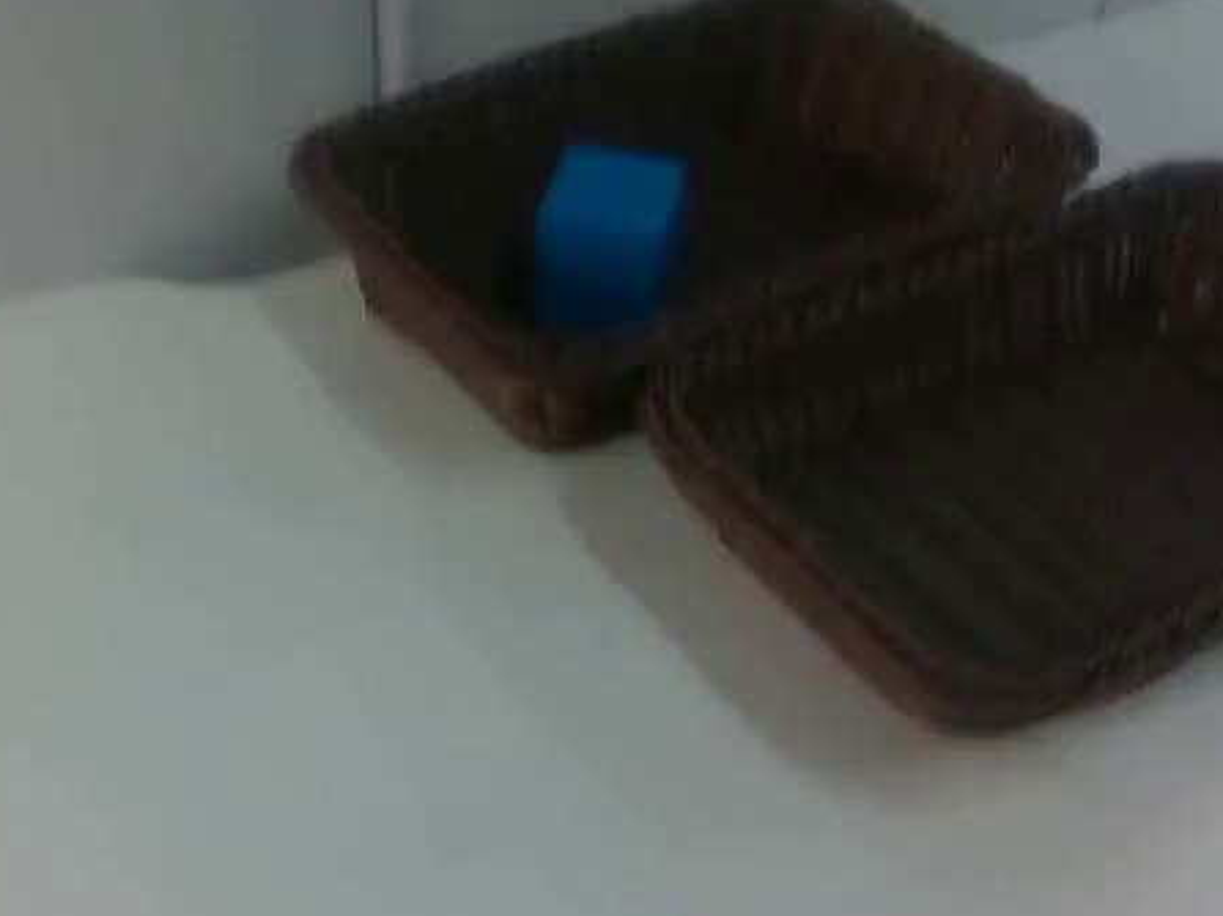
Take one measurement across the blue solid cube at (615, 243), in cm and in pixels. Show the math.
True size ≈ 5.4 cm
Edges: (534, 230), (672, 253)
Apparent size = √((672 - 534)² + (253 - 230)²) = 140 px
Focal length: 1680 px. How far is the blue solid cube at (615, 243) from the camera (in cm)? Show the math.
Depth = focal length × true size / apparent size = 1680 × 5.4 / 140 = 64.8 cm
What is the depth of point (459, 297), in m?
0.613
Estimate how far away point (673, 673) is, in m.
0.584
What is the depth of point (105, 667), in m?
0.595
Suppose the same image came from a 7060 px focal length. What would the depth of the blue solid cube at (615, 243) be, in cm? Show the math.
Depth = focal length × true size / apparent size = 7060 × 5.4 / 140 = 272.3 cm
